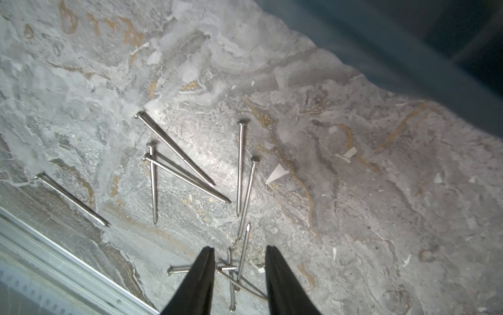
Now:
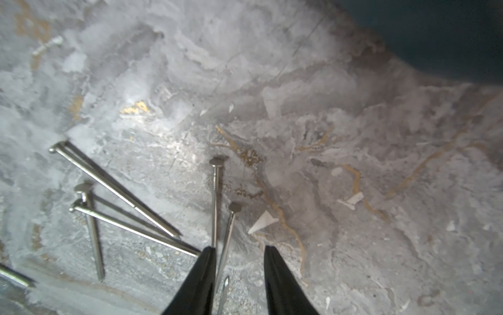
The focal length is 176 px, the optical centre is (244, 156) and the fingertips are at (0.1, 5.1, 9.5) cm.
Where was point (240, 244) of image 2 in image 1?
[259, 194]
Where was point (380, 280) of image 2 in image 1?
[379, 231]
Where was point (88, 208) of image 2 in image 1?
[153, 159]
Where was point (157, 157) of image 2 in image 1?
[201, 121]
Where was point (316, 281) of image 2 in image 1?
[323, 230]
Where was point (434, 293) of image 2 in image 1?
[433, 248]
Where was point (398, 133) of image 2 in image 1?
[379, 97]
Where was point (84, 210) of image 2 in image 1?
[151, 160]
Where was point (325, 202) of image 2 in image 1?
[325, 156]
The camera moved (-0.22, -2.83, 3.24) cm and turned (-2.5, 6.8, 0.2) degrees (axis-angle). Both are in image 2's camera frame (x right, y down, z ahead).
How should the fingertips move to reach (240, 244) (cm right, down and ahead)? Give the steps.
In image 1: (259, 194)
Lens distortion: small
With the camera's turn undone = (259, 194) rotated by (2.5, -6.8, -0.2) degrees = (238, 186)
Disparity in y = 186 - 244 = -58 px
Pixels from centre = 186 - 156 = 30 px
Depth = (focal length * move down - pixels from centre * move ahead) / disparity = (176 * (-2.83) - 30 * 3.24) / (-58) = (-498.08 - 97.2) / (-58) = -595.28 / (-58) = 10.3 cm
Right of the camera ~ -0.2 cm
Down from the camera ~ 4.8 cm
From the fingertips = (right, down, depth) - fingertips = (-0.2, 4.8, 10.3) - (0.1, 5.1, 9.5) = (-0.3, -0.3, 0.8) cm
Between the fingers? maybe
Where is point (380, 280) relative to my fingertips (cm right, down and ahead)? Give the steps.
In image 1: (379, 231)
Lens distortion: small
With the camera's turn undone = (379, 231) rotated by (2.5, -6.8, -0.2) degrees = (347, 216)
Disparity in y = 216 - 280 = -64 px
Pixels from centre = 216 - 156 = 60 px
Depth = (focal length * move down - pixels from centre * move ahead) / disparity = (176 * (-2.83) - 60 * 3.24) / (-64) = (-498.08 - 194.4) / (-64) = -692.48 / (-64) = 10.8 cm
Right of the camera ~ 8.4 cm
Down from the camera ~ 7.1 cm
From the fingertips = (right, down, depth) - fingertips = (8.4, 7.1, 10.8) - (0.1, 5.1, 9.5) = (8.3, 2.0, 1.3) cm
Between the fingers? no
